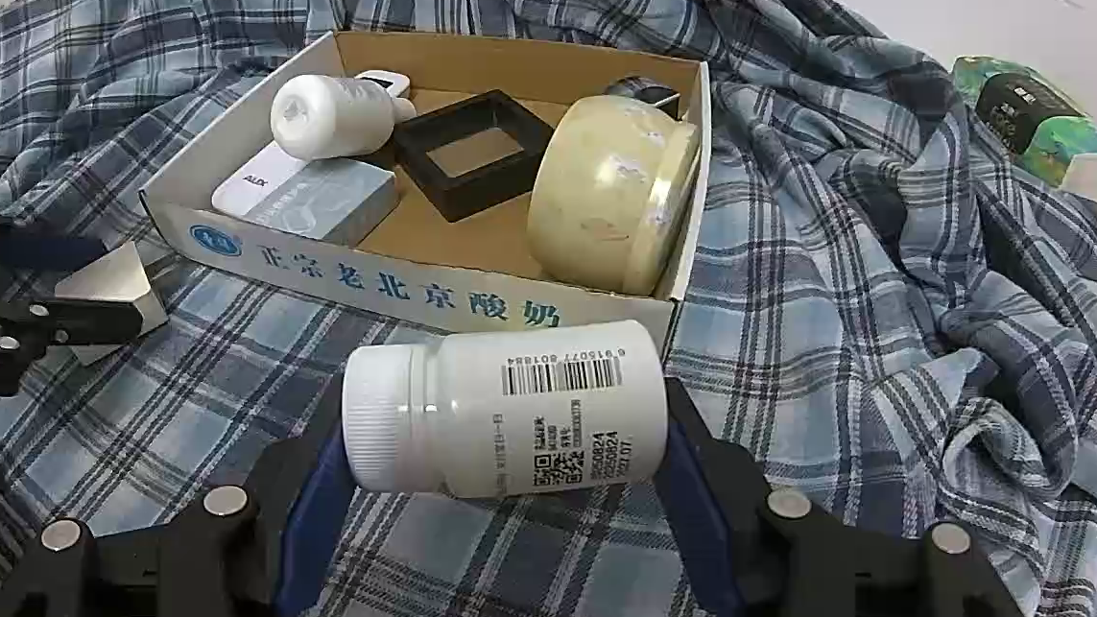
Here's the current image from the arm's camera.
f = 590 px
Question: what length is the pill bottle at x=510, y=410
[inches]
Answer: About 2.2 inches.

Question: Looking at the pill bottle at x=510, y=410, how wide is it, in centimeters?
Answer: About 3.0 centimeters.

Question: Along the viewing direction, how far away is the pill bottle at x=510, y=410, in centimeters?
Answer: About 9.7 centimeters.

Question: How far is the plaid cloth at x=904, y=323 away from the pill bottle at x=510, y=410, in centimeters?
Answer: About 19.3 centimeters.

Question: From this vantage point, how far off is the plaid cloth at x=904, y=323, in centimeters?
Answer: About 19.9 centimeters.

